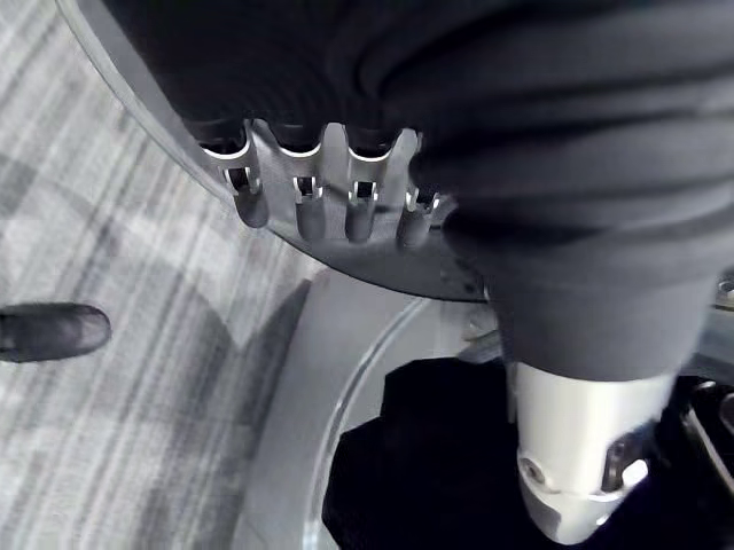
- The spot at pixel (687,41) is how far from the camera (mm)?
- It's roughly 41 mm from the lens.
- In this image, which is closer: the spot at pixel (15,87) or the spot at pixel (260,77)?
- The nearer one is the spot at pixel (260,77).
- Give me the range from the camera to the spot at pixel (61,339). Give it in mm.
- I'd estimate 469 mm.
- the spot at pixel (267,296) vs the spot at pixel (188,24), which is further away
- The spot at pixel (267,296) is farther.
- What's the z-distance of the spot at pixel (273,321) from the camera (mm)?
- Looks like 706 mm.
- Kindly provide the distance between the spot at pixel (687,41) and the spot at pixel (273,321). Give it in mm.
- Around 717 mm, point to point.
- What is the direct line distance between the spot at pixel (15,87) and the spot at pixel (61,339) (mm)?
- Best guess: 362 mm.
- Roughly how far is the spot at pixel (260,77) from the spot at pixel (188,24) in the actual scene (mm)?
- Best guess: 15 mm.
